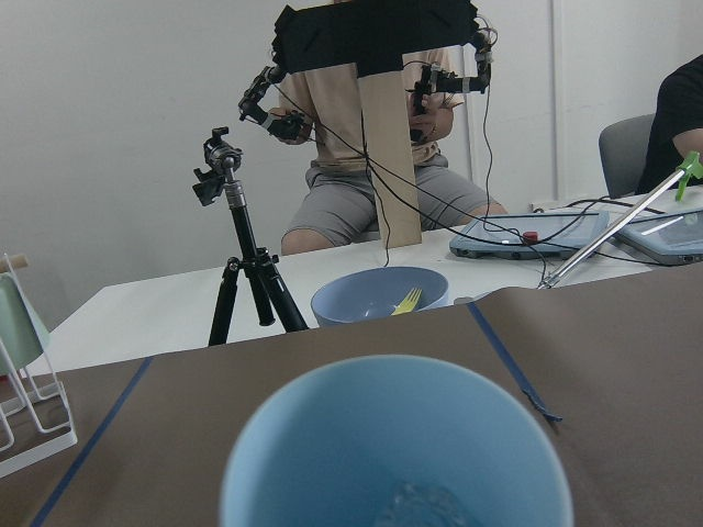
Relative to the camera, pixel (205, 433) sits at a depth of 461 millimetres.
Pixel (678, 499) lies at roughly 314 millimetres from the camera.
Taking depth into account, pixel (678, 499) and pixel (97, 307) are 1150 millimetres apart.
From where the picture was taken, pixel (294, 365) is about 551 millimetres away.
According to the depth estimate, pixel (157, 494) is 396 millimetres from the camera.
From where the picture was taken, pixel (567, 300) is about 589 millimetres away.
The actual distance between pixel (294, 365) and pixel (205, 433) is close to 122 millimetres.
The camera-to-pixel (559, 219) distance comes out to 1110 millimetres.
